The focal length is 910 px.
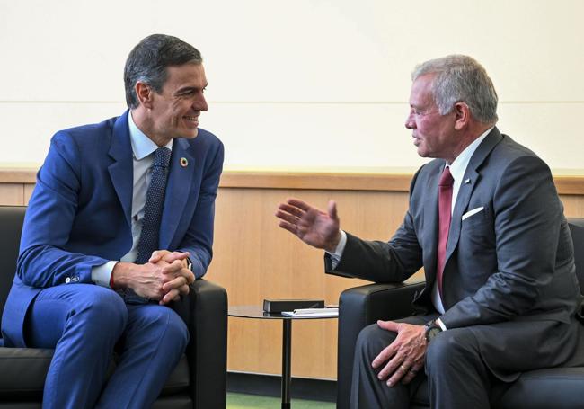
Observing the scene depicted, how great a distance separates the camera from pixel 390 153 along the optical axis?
4.37 metres

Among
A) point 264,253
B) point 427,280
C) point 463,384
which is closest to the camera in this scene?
point 463,384

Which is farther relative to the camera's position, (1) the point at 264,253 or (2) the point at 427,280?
(1) the point at 264,253

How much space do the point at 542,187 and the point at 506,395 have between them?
2.07 feet

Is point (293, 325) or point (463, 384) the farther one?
point (293, 325)

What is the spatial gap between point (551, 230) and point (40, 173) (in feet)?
5.47

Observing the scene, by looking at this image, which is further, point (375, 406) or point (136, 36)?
point (136, 36)

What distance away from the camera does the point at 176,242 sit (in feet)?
10.3

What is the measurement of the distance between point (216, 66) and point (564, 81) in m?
1.70

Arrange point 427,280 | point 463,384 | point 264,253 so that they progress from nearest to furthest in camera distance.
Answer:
point 463,384 < point 427,280 < point 264,253

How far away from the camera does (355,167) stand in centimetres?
438

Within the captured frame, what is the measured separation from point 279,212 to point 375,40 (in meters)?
1.74

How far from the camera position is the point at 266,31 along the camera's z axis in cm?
452

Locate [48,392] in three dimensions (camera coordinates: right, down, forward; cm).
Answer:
(-70, 54, 261)

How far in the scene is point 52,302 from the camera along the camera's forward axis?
9.22 ft

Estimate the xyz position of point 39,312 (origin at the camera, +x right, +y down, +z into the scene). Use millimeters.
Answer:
(-791, 338, 2844)

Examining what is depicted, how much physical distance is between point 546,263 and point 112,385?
133 cm

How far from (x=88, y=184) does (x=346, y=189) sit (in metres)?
1.37

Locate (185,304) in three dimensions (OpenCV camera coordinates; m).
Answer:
(-0.34, 0.32, 2.92)

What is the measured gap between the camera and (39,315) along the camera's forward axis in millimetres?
2846

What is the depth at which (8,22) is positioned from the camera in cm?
488

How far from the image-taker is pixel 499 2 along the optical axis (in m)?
4.19

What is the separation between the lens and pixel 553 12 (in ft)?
13.5
